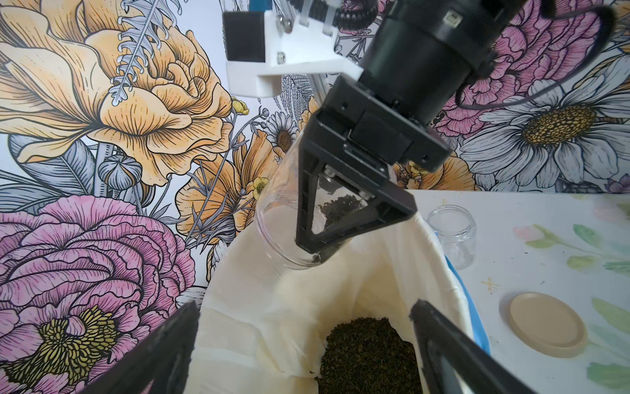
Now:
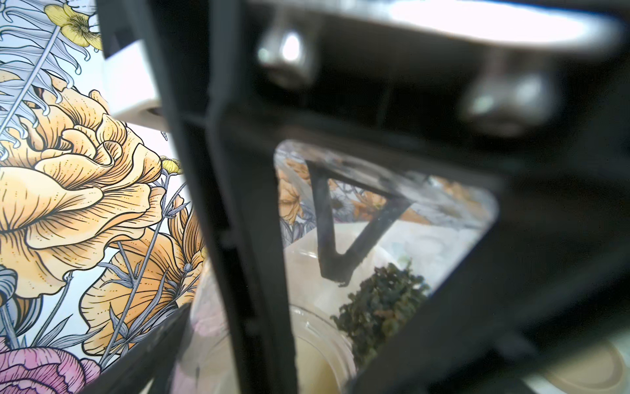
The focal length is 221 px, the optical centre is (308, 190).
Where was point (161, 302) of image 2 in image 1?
[223, 212]
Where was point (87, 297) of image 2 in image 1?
[180, 194]
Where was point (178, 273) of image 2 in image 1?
[236, 195]
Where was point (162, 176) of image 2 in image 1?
[232, 114]
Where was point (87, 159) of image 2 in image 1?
[183, 90]
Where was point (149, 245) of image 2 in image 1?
[219, 168]
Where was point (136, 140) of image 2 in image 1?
[215, 79]
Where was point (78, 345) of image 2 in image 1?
[173, 224]
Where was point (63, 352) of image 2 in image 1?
[166, 226]
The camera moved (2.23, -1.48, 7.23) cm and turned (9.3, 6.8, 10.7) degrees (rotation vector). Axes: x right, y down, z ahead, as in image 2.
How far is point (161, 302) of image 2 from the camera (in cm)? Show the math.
In image 1: (223, 212)
Lens distortion: small, but non-square pixels can throw off triangulation
Depth by eye ≈ 35.6 cm
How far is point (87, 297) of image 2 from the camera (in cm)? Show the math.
In image 1: (180, 194)
Lens distortion: small, but non-square pixels can throw off triangulation
Depth by eye ≈ 29.0 cm
